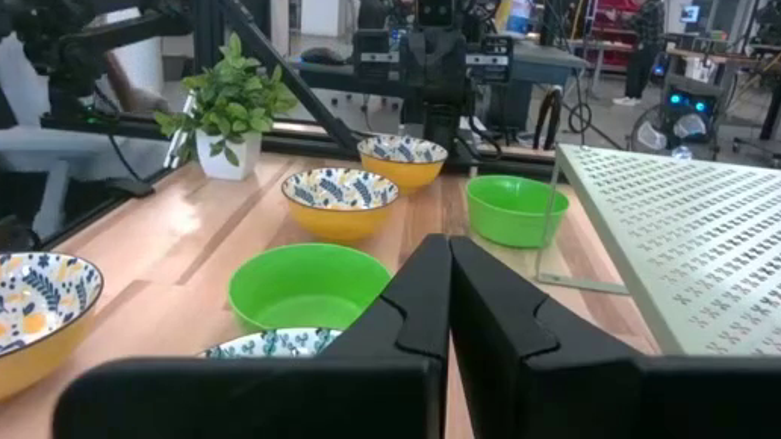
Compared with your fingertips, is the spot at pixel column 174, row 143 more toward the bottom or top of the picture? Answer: The spot at pixel column 174, row 143 is nearer the top of the picture than the fingertips.
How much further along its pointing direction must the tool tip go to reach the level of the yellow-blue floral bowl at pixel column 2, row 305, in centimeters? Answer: Around 18.2 centimeters to go.
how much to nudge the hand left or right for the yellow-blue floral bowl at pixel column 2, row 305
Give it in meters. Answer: Close to 0.280 meters left.
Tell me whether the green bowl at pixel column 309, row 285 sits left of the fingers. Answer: Yes.
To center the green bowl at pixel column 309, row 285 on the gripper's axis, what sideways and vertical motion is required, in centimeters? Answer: Go 8.5 centimeters left and 17.5 centimeters down.
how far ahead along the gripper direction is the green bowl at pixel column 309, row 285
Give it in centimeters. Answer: About 25.5 centimeters, forward only.
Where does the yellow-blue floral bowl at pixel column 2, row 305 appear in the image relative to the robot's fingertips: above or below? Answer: The yellow-blue floral bowl at pixel column 2, row 305 appears below the robot's fingertips in the image.
